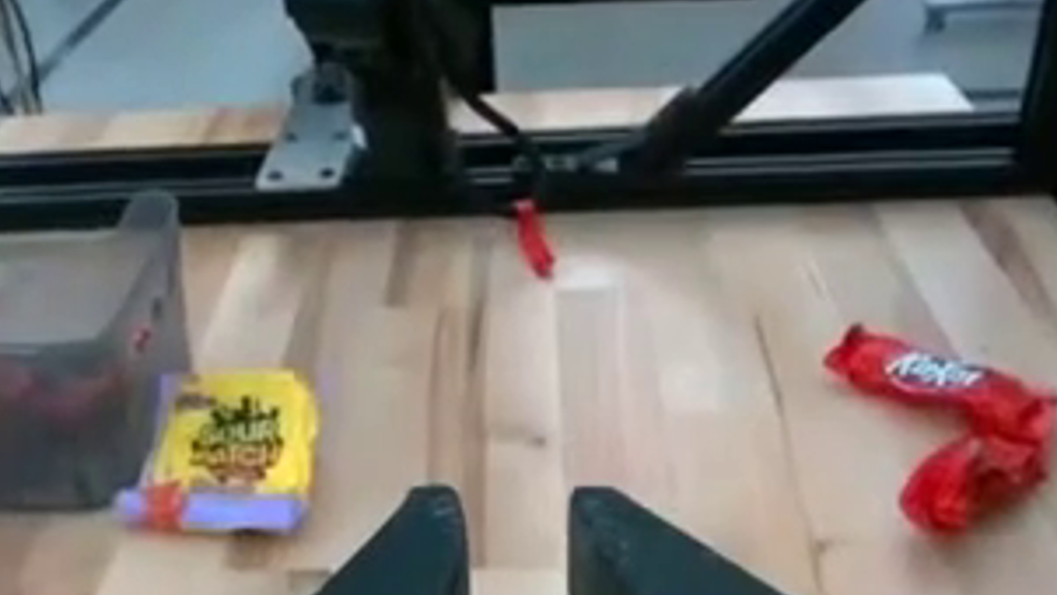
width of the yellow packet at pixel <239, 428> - 6.9cm.
